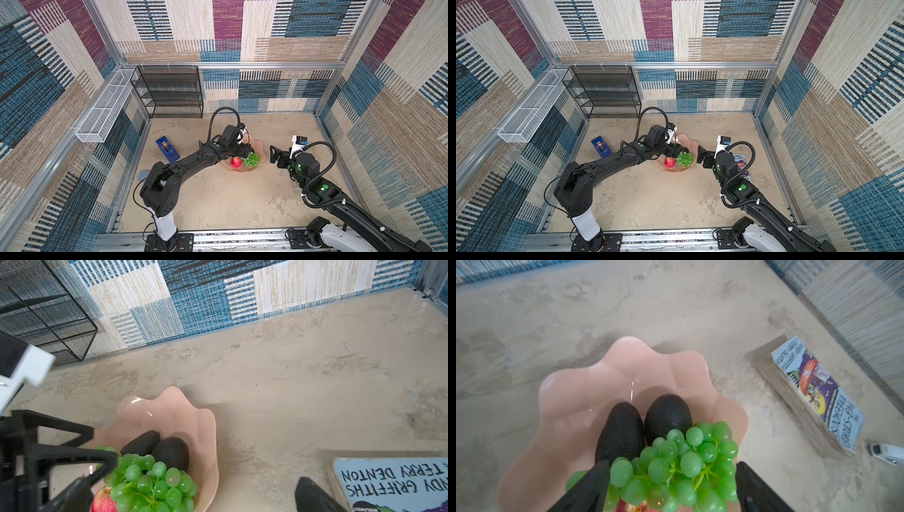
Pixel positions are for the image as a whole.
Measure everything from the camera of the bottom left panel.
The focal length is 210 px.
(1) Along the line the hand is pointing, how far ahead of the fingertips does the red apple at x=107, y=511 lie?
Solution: Roughly 11.1 centimeters.
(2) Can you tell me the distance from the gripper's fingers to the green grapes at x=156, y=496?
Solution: Roughly 18.9 centimeters.
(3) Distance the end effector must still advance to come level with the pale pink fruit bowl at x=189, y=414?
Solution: Roughly 23.8 centimeters.
